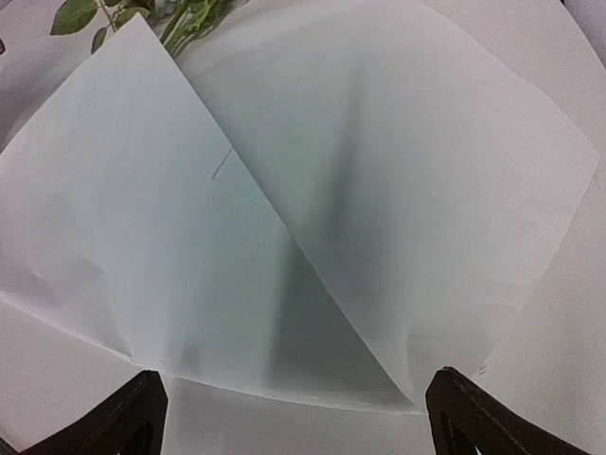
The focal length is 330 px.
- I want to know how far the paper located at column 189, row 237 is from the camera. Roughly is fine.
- The camera is 0.17m from the paper located at column 189, row 237.
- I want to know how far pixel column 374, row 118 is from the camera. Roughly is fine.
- The camera is 0.20m from pixel column 374, row 118.
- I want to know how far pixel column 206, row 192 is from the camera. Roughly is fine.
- The camera is 0.18m from pixel column 206, row 192.
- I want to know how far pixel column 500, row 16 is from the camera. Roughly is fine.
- The camera is 0.27m from pixel column 500, row 16.
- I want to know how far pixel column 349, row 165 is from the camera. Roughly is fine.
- The camera is 0.19m from pixel column 349, row 165.
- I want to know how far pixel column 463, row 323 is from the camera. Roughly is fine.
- The camera is 0.15m from pixel column 463, row 323.
